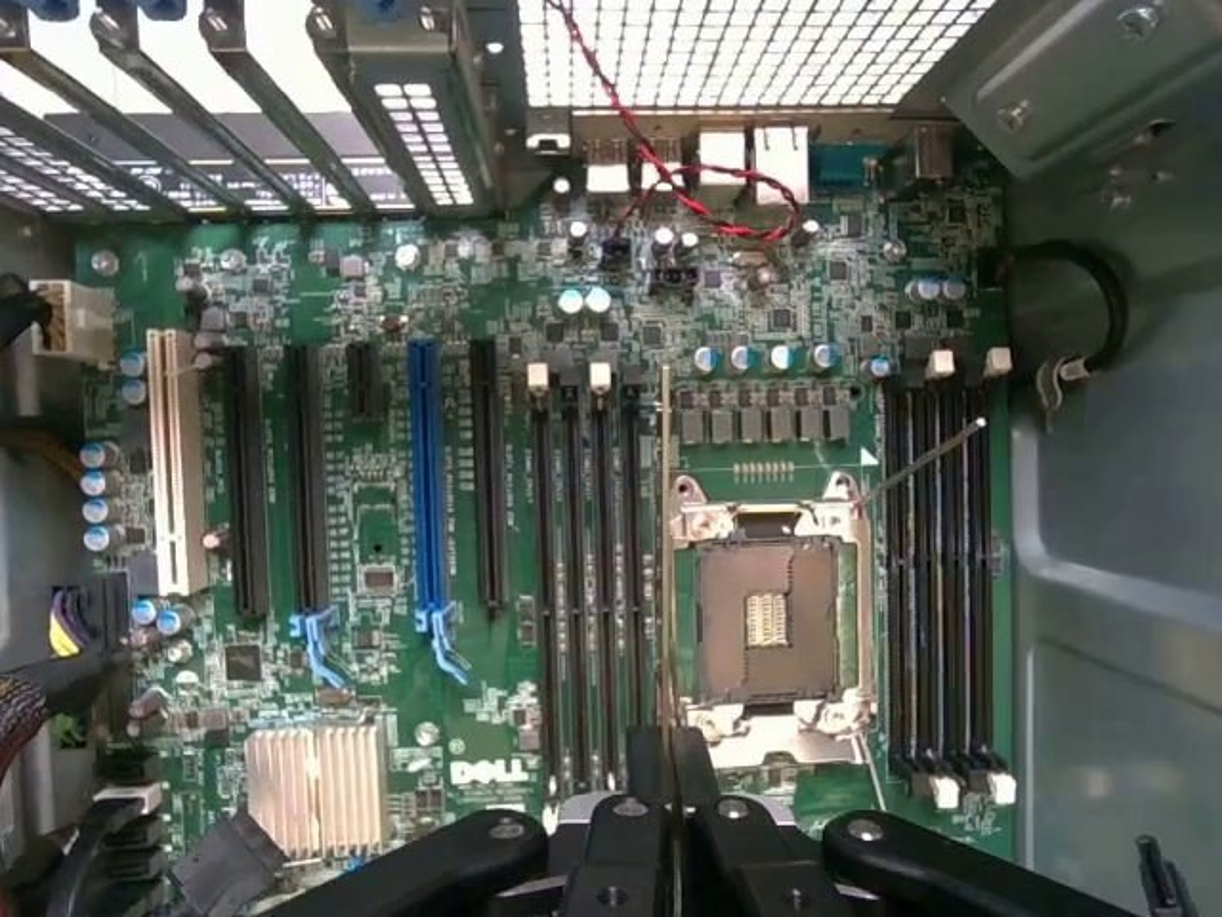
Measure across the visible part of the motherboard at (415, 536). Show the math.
Physical size: about 31.8 cm
Edge pixels: (95, 550), (1009, 511)
Size in pixels = sqrt((1009 - 95)^2 + (550 - 511)^2) = 915 px
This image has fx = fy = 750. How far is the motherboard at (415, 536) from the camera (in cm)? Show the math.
Distance from the camera = focal length * physical size / size in pixels = 750 * 31.8 / 915 = 26.1 cm
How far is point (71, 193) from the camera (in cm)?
22.4
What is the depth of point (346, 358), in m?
0.258
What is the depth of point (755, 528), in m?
0.268
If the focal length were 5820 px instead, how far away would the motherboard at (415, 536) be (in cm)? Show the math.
Distance from the camera = focal length * physical size / size in pixels = 5820 * 31.8 / 915 = 202.3 cm
